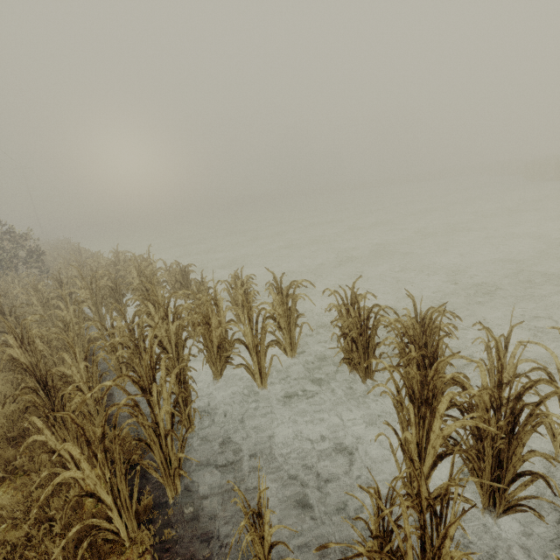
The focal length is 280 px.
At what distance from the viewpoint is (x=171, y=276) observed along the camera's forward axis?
9312 millimetres

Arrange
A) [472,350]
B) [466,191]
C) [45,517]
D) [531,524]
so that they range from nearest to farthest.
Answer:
[531,524] → [45,517] → [472,350] → [466,191]

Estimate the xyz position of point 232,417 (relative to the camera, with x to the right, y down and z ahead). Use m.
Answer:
(-0.76, 2.19, 4.44)

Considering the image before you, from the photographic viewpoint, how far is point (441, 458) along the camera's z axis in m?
2.44

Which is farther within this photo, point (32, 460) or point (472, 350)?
point (472, 350)

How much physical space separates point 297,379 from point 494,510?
10.0 feet

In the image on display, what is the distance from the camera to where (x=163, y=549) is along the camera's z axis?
2.79 meters

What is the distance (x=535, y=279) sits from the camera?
25.4ft

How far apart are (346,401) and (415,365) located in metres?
1.67

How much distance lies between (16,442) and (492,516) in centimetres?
640

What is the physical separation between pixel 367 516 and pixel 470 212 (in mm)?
20850

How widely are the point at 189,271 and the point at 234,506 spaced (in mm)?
7379

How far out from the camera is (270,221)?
2983 centimetres

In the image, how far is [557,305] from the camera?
630 centimetres

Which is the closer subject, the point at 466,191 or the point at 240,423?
the point at 240,423

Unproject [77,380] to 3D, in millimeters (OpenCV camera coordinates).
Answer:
(-3109, 1537, 4297)

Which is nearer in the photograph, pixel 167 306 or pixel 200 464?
pixel 200 464

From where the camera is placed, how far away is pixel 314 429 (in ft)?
13.3

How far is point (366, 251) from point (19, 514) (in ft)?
41.6

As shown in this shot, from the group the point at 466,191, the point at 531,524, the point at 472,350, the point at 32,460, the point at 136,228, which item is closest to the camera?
the point at 531,524

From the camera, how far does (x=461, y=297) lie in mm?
7375
